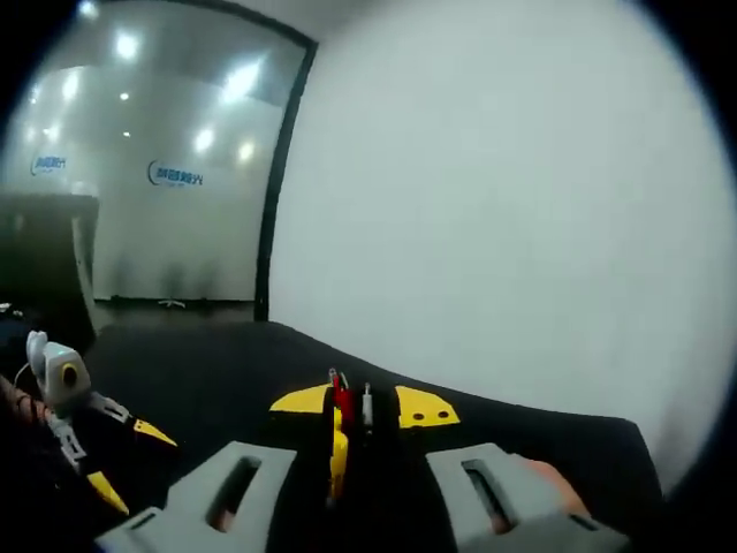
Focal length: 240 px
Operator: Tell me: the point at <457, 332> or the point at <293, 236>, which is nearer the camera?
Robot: the point at <457, 332>
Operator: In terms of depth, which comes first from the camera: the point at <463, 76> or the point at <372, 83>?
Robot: the point at <463, 76>
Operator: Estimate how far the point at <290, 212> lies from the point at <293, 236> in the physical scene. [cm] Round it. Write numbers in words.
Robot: eleven centimetres
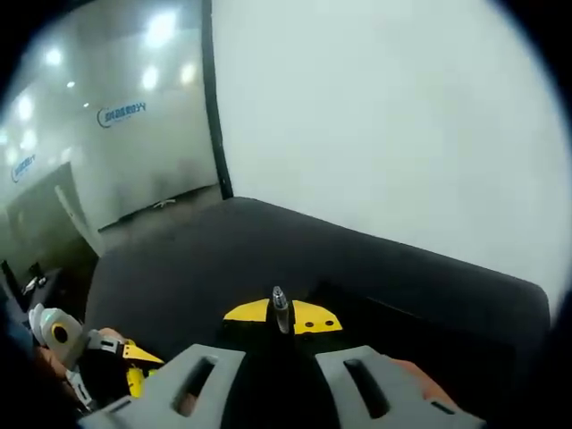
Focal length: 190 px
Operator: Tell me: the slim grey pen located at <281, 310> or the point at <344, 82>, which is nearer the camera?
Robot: the slim grey pen located at <281, 310>
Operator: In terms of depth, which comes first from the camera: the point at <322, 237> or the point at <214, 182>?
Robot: the point at <322, 237>
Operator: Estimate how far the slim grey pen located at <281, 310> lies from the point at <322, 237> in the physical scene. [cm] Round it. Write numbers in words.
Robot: thirty-six centimetres
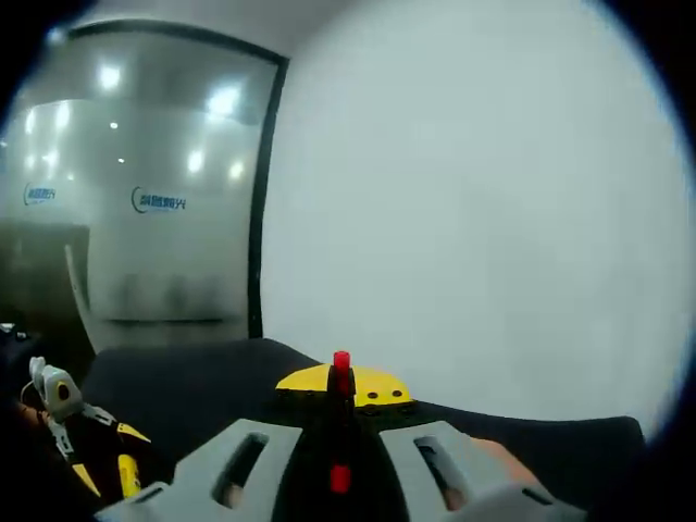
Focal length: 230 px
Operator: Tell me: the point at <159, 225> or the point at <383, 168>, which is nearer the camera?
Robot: the point at <383, 168>
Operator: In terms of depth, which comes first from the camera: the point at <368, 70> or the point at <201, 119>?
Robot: the point at <368, 70>
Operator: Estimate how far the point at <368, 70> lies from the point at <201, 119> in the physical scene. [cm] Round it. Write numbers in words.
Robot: seventy-four centimetres
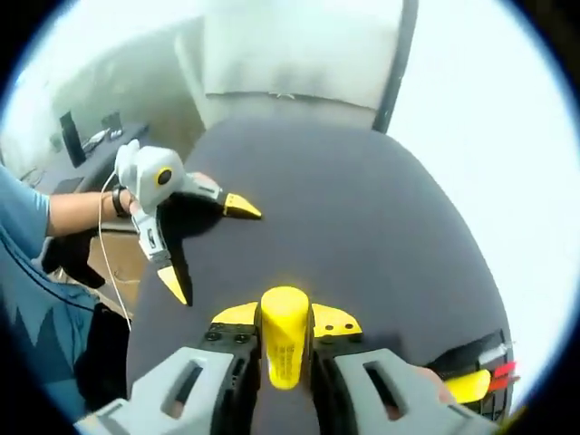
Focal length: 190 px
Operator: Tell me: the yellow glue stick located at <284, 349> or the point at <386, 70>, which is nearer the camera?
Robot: the yellow glue stick located at <284, 349>
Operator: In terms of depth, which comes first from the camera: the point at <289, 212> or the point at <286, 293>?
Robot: the point at <286, 293>
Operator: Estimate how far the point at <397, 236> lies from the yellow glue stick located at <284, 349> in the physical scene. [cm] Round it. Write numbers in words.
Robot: twenty-seven centimetres
